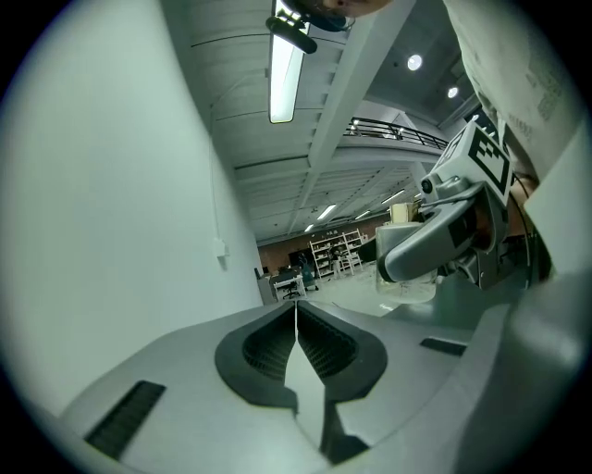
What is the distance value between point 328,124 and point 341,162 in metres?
0.803

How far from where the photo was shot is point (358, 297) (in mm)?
2979

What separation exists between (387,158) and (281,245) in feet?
11.458

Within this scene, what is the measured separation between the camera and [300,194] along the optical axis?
121.76 inches

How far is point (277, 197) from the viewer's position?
293.7 cm

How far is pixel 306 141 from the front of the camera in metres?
1.615

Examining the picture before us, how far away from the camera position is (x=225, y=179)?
1.120 m

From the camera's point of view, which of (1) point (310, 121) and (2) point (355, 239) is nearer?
(1) point (310, 121)

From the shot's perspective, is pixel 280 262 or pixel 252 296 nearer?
pixel 252 296

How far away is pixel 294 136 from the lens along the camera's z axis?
1.498m

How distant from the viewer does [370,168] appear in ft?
8.782

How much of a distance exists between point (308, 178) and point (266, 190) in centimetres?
80.1

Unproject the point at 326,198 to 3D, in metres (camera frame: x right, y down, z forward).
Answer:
(0.816, -0.972, 3.542)

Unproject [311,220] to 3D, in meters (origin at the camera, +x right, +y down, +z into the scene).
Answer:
(0.450, -0.433, 4.028)

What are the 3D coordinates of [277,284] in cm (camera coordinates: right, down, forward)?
(-48.9, 134.9, 370.3)

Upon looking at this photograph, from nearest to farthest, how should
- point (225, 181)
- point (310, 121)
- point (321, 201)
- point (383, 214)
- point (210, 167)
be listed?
point (210, 167)
point (225, 181)
point (310, 121)
point (321, 201)
point (383, 214)

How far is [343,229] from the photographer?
4.656m

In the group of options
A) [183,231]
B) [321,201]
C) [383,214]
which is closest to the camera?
[183,231]

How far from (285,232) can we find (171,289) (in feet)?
12.981

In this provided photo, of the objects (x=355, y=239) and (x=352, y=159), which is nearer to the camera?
(x=352, y=159)

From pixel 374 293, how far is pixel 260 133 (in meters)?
3.701

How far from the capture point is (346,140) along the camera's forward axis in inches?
74.26

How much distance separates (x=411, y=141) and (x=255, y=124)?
4.028 meters
